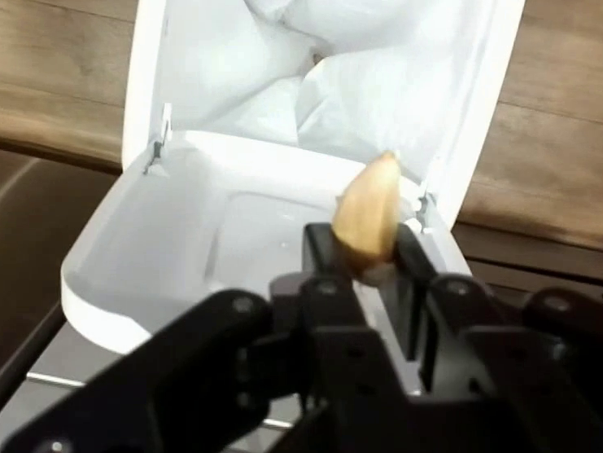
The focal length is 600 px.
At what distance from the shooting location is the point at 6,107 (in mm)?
1056

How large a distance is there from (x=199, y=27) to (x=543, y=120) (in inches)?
28.14

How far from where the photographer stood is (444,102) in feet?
1.823

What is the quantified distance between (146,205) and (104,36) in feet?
2.252

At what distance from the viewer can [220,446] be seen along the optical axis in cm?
11.6

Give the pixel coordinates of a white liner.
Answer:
(373, 4)

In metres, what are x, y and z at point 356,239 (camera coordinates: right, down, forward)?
(0.014, 0.003, 0.157)

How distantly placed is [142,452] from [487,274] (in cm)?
81.0

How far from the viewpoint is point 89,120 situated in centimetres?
106.5

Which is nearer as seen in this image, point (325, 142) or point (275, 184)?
point (275, 184)

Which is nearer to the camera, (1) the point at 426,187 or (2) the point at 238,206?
(2) the point at 238,206

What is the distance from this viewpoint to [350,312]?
0.121 metres

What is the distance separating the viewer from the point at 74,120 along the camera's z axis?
106.5cm

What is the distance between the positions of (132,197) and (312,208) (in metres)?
0.151

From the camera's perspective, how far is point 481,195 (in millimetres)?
1126

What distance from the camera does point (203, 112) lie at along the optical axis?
0.638m

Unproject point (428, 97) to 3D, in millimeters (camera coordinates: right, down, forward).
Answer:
(122, -125, 586)

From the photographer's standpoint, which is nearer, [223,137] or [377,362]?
[377,362]
